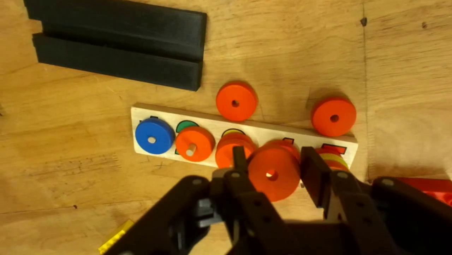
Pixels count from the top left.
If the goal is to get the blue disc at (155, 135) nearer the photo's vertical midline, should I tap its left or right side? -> Left.
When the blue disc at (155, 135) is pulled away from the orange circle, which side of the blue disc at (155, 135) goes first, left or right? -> Left.
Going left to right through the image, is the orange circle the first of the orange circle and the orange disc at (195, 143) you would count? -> No.
